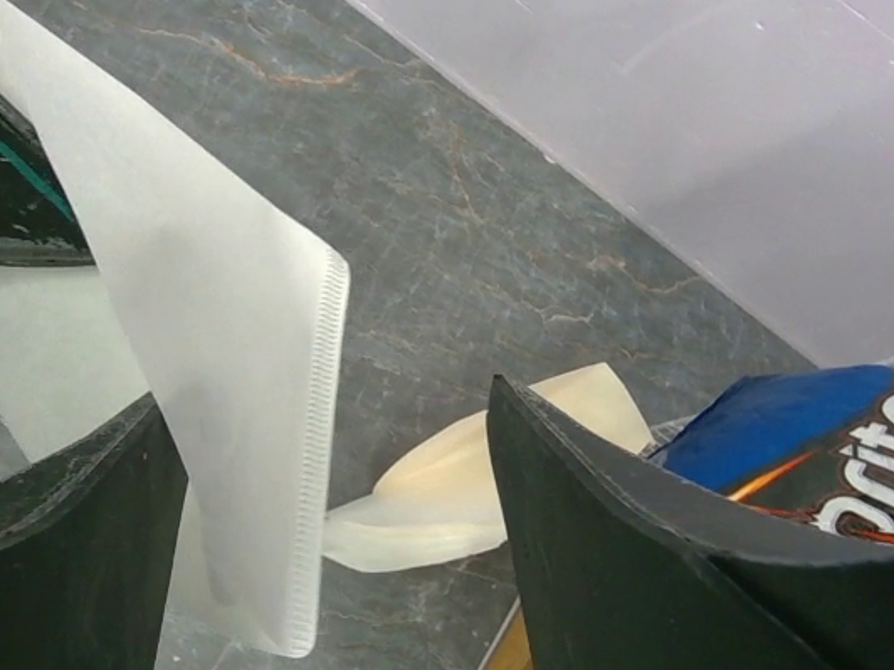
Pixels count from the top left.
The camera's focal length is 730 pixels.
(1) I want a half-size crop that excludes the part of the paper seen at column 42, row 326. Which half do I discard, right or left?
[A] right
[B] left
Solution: [B] left
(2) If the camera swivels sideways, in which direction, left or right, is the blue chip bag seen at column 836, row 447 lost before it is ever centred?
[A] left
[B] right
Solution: [A] left
